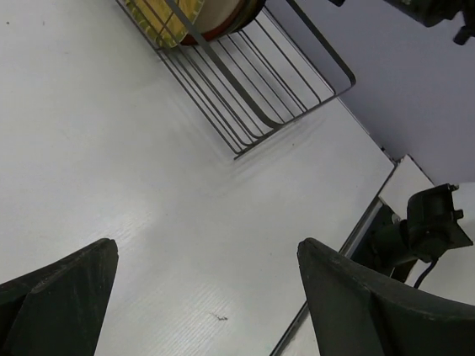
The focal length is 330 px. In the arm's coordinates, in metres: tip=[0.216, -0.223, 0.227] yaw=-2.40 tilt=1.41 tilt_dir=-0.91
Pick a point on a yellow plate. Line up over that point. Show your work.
Yellow plate: at (146, 18)
Going straight down, the gripper lands at: (115, 320)
Gap right in the picture ≈ -0.024 m, ignoring height (the point only appears right of the landing spot because of the viewpoint)
Gap up in the picture ≈ 0.412 m
Picture right, in the arm's axes = (cos(yaw), sin(yaw)) = (cos(-2.40), sin(-2.40)) = (-0.737, -0.675)
Picture up, in the arm's axes = (-sin(yaw), cos(yaw)) = (0.675, -0.737)
Move = gap right × picture right + gap up × picture up = -0.024 × (-0.737, -0.675) + 0.412 × (0.675, -0.737) = (0.296, -0.287) m
New position = tip + move = (0.216, -0.223) + (0.296, -0.287) = (0.512, -0.510) m
Length of the move = √(0.296² + (-0.287)²) = 0.412 m
Lined up before moving (within 0.02 m)? 0.412 ≥ 0.02, so no
